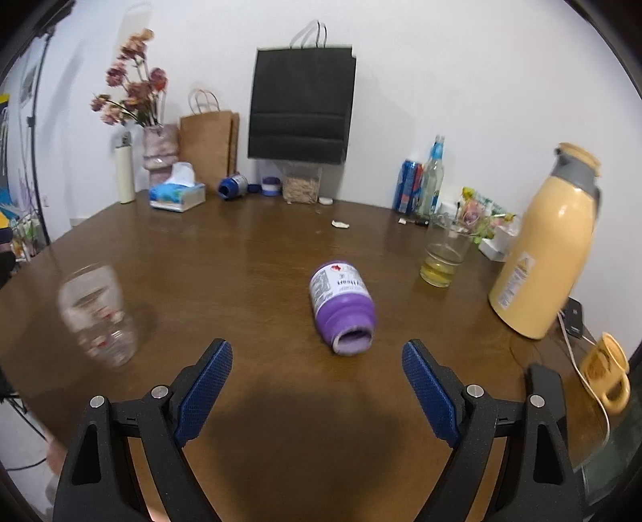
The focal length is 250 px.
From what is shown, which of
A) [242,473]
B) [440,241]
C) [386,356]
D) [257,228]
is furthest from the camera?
[257,228]

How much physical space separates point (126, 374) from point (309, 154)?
0.570 meters

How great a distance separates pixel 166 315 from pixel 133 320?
0.048 metres

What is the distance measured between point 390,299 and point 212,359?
29.0 cm

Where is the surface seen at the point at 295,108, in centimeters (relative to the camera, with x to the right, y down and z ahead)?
(-5.2, -39.8, 49.9)

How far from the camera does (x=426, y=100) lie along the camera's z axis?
1.740 ft

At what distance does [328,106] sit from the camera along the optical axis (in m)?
0.486

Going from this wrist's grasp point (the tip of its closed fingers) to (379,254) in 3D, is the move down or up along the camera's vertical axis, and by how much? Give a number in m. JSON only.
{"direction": "up", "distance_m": 0.071}

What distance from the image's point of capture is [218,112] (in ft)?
1.862

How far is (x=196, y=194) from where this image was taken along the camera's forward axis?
1.868 feet

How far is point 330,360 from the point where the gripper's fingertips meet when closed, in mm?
123

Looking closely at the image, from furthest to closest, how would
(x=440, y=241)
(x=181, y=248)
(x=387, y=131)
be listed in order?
(x=387, y=131)
(x=181, y=248)
(x=440, y=241)

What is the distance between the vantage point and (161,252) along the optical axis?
37.6 cm

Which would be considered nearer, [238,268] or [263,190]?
[238,268]

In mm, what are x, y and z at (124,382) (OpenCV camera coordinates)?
(-191, 108, 170)

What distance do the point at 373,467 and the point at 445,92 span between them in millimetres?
836

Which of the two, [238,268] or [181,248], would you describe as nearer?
[238,268]

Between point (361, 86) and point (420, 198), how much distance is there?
377 mm

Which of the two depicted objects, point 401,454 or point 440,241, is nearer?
point 401,454

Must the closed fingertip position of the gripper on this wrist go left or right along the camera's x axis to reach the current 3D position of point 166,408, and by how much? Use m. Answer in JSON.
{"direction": "left", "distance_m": 0.051}

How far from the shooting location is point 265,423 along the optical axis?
17.4 cm

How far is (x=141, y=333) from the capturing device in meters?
0.226

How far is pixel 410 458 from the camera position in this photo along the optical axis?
15.2cm

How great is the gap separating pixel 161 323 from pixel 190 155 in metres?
0.615

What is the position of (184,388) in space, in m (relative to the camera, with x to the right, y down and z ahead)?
(-0.046, 0.040, 0.070)

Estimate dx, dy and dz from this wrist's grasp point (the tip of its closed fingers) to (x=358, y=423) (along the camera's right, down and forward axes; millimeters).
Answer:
(35, 93, 54)

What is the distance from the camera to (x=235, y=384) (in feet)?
0.664
